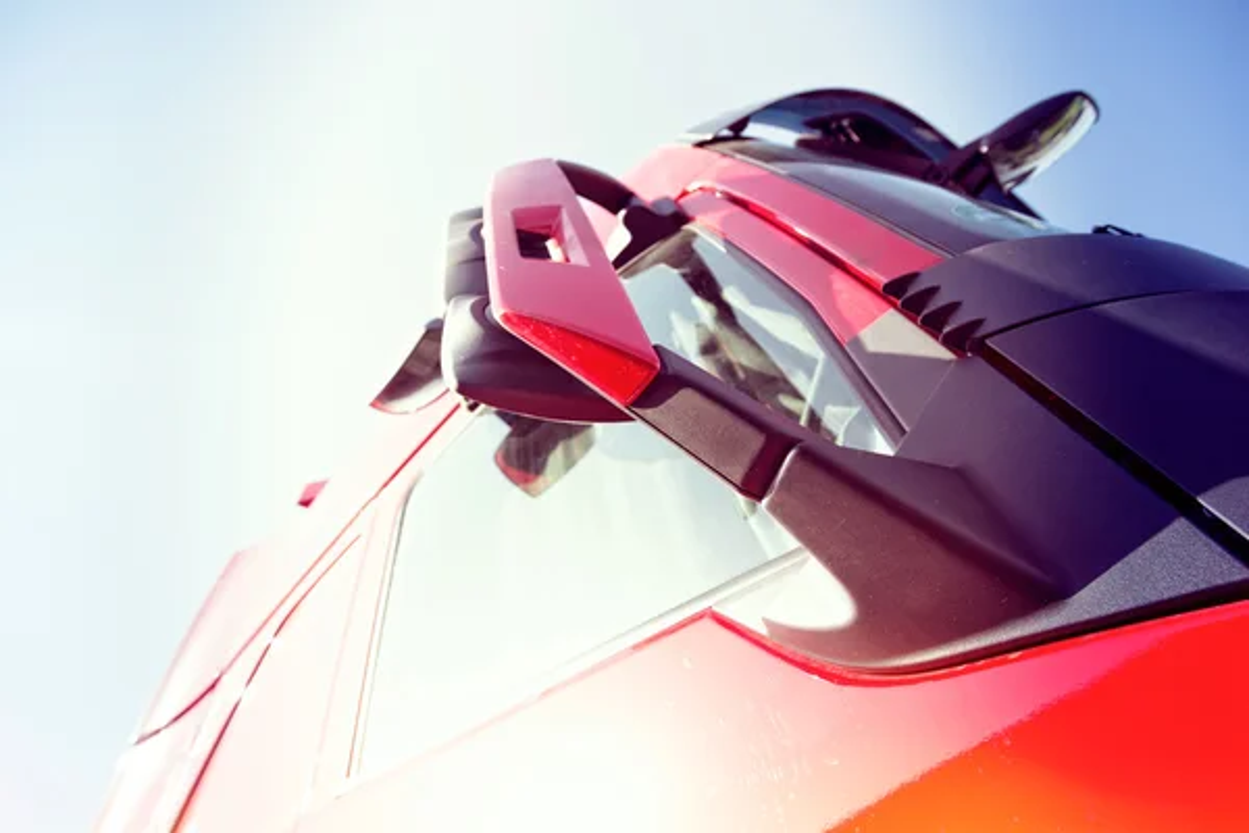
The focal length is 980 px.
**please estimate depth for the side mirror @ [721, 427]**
31.6 inches from the camera.

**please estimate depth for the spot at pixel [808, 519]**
31.1 inches from the camera.

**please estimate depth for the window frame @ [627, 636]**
40.9 inches from the camera.

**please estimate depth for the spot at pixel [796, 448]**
30.9 inches from the camera.

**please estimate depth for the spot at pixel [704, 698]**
35.2 inches from the camera.

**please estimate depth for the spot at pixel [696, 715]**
35.0 inches from the camera.

